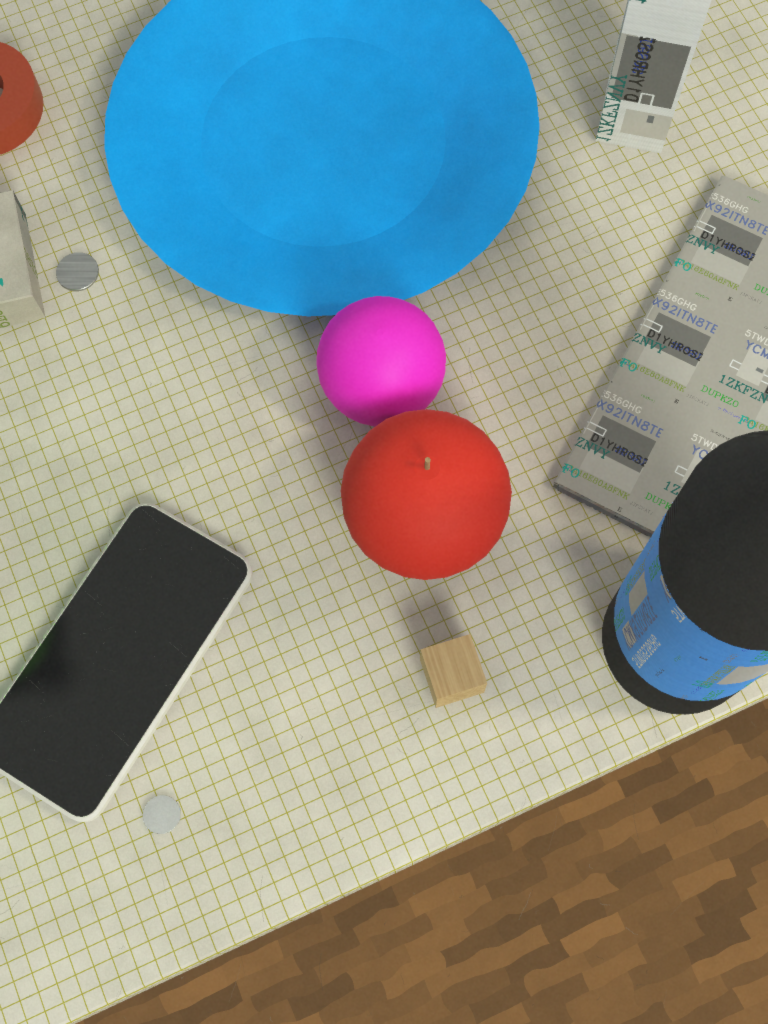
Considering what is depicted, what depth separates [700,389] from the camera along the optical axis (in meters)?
0.664

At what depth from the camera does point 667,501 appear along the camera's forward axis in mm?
644

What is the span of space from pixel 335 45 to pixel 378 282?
0.167m

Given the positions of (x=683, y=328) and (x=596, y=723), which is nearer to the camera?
(x=596, y=723)

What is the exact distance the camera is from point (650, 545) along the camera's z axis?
515 mm

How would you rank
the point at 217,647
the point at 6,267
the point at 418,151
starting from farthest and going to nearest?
the point at 418,151, the point at 6,267, the point at 217,647

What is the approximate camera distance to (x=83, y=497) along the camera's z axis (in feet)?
2.169

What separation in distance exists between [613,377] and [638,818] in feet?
2.905

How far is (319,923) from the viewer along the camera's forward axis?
139.8 centimetres

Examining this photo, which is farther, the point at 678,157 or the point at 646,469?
the point at 678,157

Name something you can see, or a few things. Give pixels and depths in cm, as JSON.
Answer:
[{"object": "ball", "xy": [380, 359], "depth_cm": 61.3}, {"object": "plate", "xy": [321, 145], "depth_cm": 72.2}]

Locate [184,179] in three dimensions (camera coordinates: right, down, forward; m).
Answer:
(-0.113, -0.189, 0.712)

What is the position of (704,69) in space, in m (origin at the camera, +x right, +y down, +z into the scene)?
(0.189, -0.261, 0.739)

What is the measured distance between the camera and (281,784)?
613mm

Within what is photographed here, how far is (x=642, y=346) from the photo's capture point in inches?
26.46

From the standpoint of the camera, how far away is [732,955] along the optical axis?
138.0 centimetres

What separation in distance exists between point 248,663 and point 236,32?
0.376 m

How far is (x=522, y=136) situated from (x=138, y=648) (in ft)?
1.155
